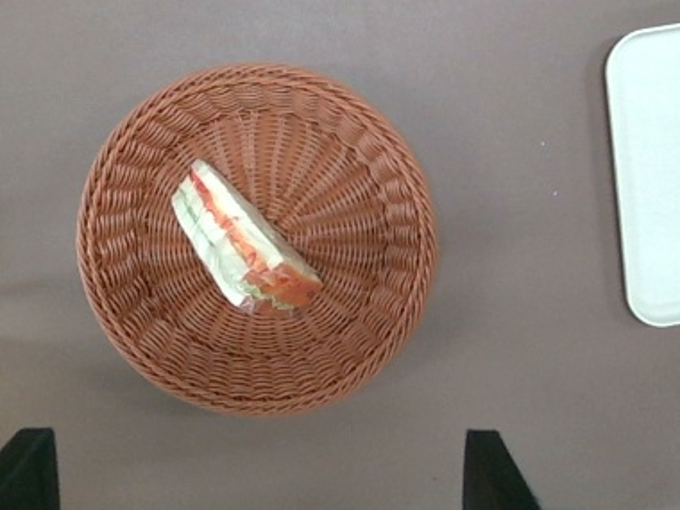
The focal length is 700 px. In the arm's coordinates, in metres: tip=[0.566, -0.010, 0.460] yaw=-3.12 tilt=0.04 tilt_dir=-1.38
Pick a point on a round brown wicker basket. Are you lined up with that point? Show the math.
Round brown wicker basket: pixel (326, 169)
Where the gripper would land: (304, 212)
Gap right in the image ≈ 0.020 m
Gap up in the image ≈ 0.038 m
Image right, in the arm's axes = (cos(yaw), sin(yaw)) = (cos(-3.12), sin(-3.12)) = (-1.000, -0.022)
Image up, in the arm's axes = (-sin(yaw), cos(yaw)) = (0.022, -1.000)
Move = gap right * image right + gap up * image up = 0.020 * (-1.000, -0.022) + 0.038 * (0.022, -1.000) = (-0.019, -0.038) m
Target = tip + move = (0.566, -0.010) + (-0.019, -0.038) = (0.547, -0.048) m
Distance to move = sqrt((-0.019)^2 + (-0.038)^2) = 0.042 m
Lined up (within 0.02 m)? 0.042 >= 0.02, so no
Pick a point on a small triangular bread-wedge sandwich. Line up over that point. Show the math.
Small triangular bread-wedge sandwich: pixel (260, 272)
Where the gripper would land: (304, 212)
Gap right in the image ≈ -0.030 m
Gap up in the image ≈ -0.027 m
Image right, in the arm's axes = (cos(yaw), sin(yaw)) = (cos(-3.12), sin(-3.12)) = (-1.000, -0.022)
Image up, in the arm's axes = (-sin(yaw), cos(yaw)) = (0.022, -1.000)
Move = gap right * image right + gap up * image up = -0.030 * (-1.000, -0.022) + (-0.027) * (0.022, -1.000) = (0.029, 0.028) m
Target = tip + move = (0.566, -0.010) + (0.029, 0.028) = (0.595, 0.018) m
Distance to move = sqrt(0.029^2 + 0.028^2) = 0.040 m
Lined up before moving (within 0.02 m)? 0.040 >= 0.02, so no
